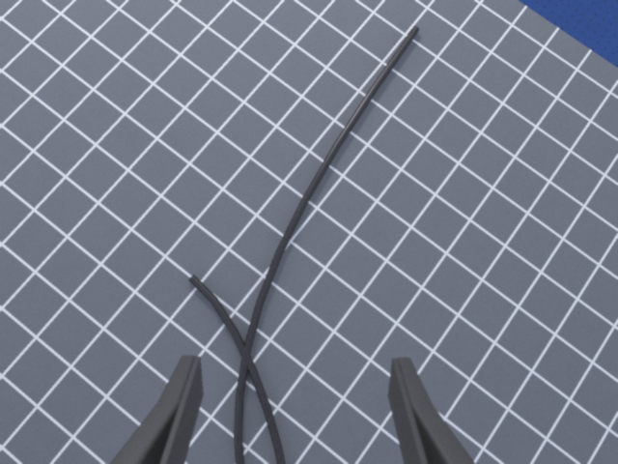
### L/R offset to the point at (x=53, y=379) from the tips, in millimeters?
left by 124 mm

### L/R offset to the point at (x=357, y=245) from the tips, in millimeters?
right by 32 mm

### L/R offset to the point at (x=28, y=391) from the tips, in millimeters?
left by 135 mm

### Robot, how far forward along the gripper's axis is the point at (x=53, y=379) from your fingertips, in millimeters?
69 mm

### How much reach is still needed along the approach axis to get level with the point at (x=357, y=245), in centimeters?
11.2 cm

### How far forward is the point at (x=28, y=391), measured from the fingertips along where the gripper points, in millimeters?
66 mm

